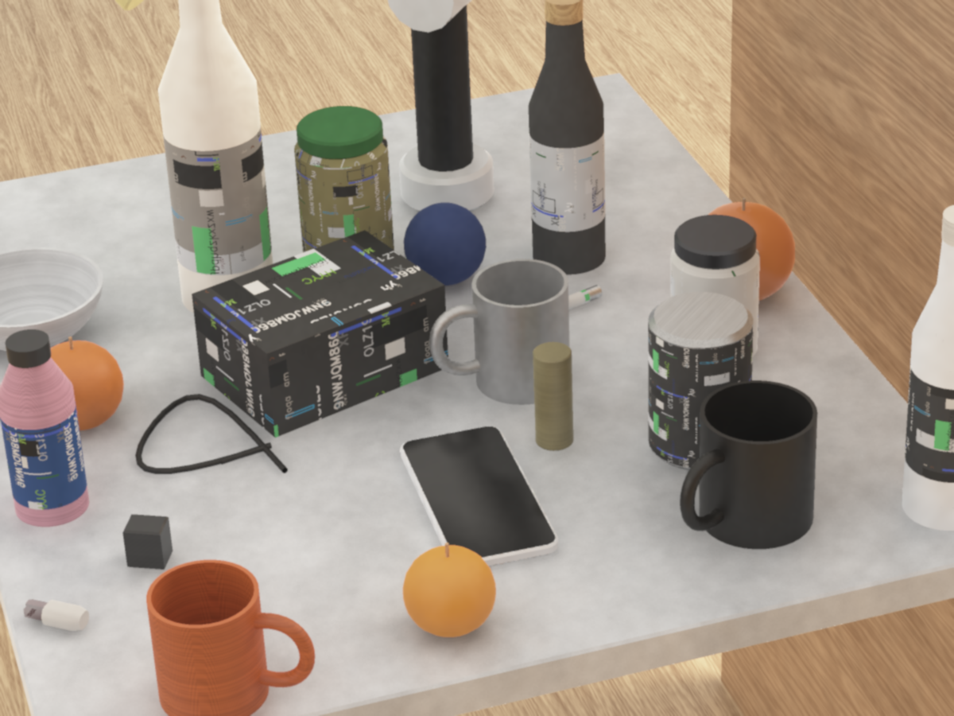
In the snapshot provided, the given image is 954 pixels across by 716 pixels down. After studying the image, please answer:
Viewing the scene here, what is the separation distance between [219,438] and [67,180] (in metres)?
0.452

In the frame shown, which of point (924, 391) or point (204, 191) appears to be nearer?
point (924, 391)

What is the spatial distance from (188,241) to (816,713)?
2.984 ft

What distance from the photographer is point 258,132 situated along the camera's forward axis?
1.985m

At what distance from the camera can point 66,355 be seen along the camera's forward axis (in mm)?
1880

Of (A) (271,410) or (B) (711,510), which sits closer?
(B) (711,510)

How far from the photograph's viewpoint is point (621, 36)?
4281 mm

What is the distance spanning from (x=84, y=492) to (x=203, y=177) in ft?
0.954

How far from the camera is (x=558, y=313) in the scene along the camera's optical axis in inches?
74.36

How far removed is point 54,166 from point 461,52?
194.9 centimetres

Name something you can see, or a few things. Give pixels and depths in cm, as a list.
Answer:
- box (318, 332): 187.2 cm
- bottle (41, 434): 176.4 cm

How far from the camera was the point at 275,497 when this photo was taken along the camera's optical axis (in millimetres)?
1824

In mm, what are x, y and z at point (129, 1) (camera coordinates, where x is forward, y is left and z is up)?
(2206, 299, 307)

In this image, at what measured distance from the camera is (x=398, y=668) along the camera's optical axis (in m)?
1.655

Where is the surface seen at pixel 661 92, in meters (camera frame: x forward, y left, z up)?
(4.094, -0.295, 0.424)

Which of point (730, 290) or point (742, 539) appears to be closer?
point (742, 539)

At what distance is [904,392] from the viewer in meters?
2.196

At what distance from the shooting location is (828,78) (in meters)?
2.222
